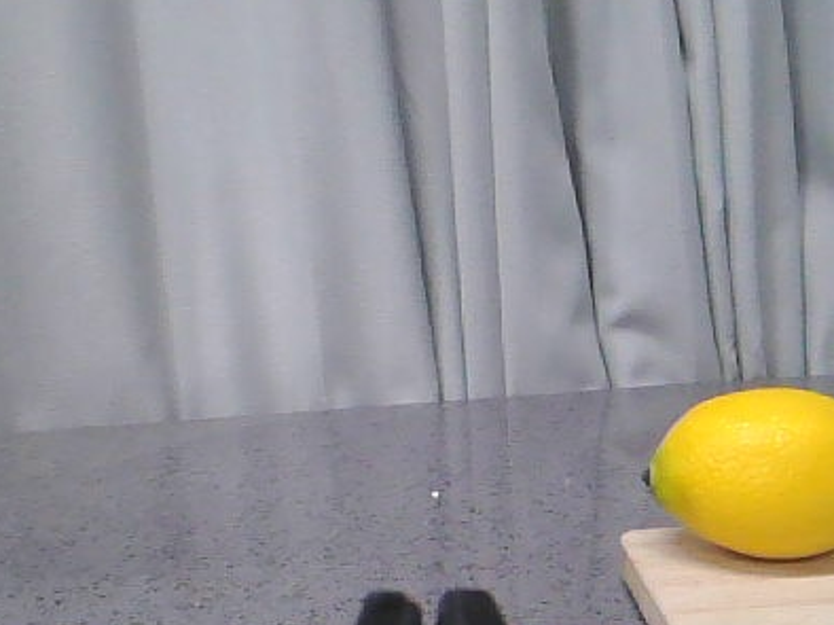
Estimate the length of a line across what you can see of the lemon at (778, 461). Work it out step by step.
Actual size ≈ 6.6 cm
Edges: (745, 554), (804, 391)
Size in pixels = sqrt((804 - 745)^2 + (554 - 391)^2) = 173 px
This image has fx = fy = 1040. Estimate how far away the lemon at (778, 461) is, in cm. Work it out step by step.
Depth = focal length * actual size / size in pixels = 1040 * 6.6 / 173 = 39.7 cm
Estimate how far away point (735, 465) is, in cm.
38.3
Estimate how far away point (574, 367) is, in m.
0.758
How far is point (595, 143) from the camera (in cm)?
74.0
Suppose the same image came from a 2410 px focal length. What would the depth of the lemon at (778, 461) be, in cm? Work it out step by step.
Depth = focal length * actual size / size in pixels = 2410 * 6.6 / 173 = 91.9 cm
